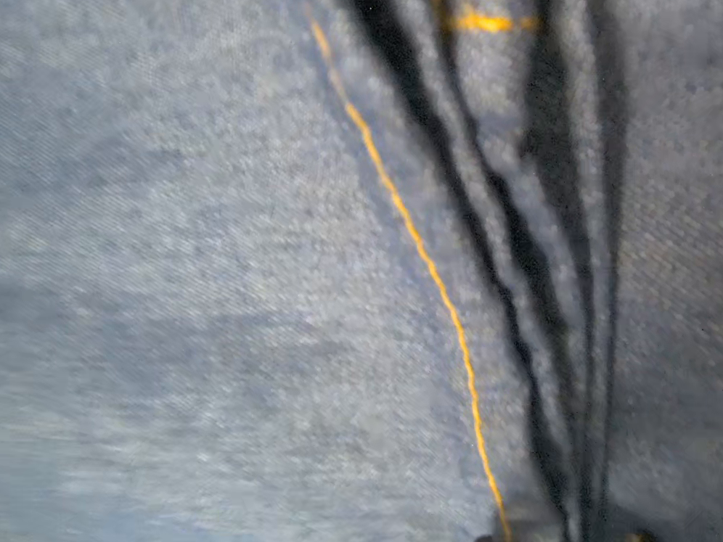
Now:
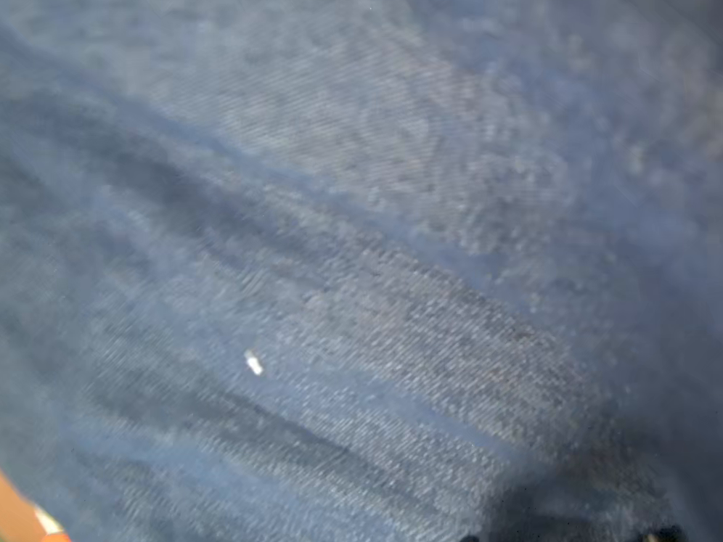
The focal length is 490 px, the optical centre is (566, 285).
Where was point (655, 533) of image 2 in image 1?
moved
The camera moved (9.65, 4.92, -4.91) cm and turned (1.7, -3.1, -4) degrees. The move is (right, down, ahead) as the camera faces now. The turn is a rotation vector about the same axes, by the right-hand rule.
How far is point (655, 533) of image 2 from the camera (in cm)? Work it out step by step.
Same point in image 1: it moved, so can't triangulate
Estimated depth: about 9.2 cm
